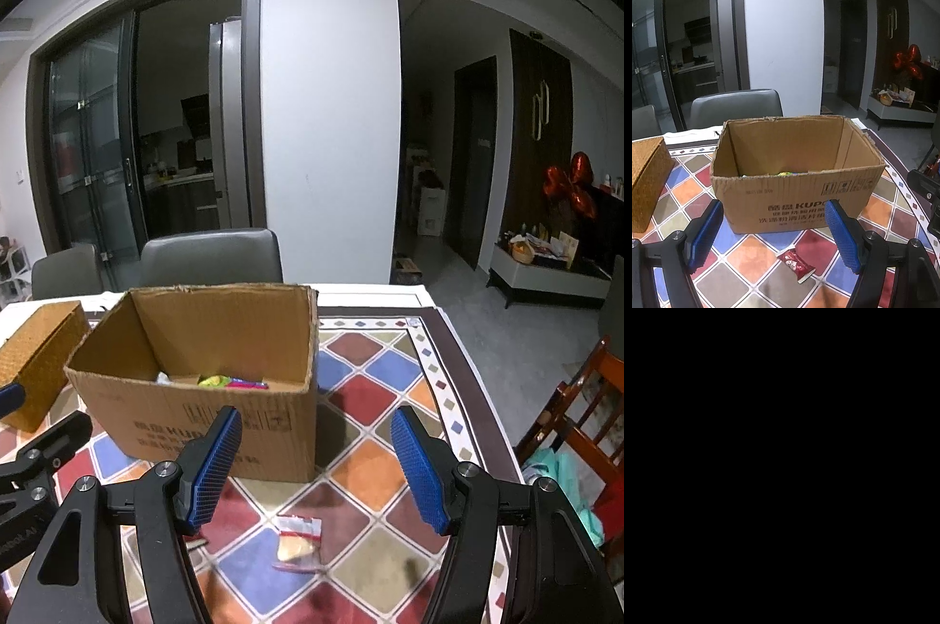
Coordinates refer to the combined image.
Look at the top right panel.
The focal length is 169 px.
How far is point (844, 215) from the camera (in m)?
0.092
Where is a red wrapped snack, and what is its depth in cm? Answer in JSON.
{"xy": [796, 265], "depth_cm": 21.5}
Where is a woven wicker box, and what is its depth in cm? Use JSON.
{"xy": [632, 185], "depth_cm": 24.7}
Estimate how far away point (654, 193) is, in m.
0.323
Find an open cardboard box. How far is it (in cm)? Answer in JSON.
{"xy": [795, 190], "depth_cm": 20.0}
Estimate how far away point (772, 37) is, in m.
1.005
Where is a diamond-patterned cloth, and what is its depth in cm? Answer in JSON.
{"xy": [688, 187], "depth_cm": 37.1}
